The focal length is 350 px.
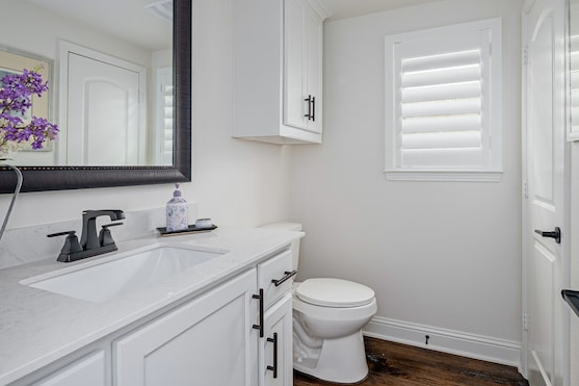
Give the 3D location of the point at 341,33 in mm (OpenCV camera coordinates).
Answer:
(378, -1167, 2588)

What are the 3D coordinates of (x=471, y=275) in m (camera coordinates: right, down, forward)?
(1.16, 0.52, 2.30)

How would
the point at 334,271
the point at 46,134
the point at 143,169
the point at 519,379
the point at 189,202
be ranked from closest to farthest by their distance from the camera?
the point at 46,134 → the point at 143,169 → the point at 189,202 → the point at 519,379 → the point at 334,271

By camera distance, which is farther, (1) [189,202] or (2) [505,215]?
(2) [505,215]

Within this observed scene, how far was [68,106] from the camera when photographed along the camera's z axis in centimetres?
113

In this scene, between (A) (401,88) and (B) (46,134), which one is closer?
(B) (46,134)

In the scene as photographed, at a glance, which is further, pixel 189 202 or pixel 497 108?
pixel 497 108

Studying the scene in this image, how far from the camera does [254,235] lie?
1.48 m

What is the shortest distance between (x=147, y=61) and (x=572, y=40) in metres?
1.61

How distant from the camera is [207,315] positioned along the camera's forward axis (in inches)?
36.5

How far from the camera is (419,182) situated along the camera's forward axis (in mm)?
2397

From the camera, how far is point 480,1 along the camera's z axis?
222cm

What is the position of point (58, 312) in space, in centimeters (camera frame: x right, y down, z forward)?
(-45, 23, 67)

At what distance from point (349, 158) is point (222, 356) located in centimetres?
185

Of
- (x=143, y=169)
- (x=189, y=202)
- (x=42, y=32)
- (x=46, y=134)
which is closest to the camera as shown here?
(x=46, y=134)

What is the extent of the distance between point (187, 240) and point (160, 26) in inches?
36.7

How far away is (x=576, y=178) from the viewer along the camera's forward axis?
4.11 ft

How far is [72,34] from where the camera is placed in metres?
1.15

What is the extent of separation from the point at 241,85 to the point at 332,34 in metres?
1.04

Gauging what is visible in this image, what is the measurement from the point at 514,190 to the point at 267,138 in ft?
4.98

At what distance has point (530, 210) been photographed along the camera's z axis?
194cm

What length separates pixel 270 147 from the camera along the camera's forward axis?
96.6 inches

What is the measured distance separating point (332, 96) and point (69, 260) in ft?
6.85
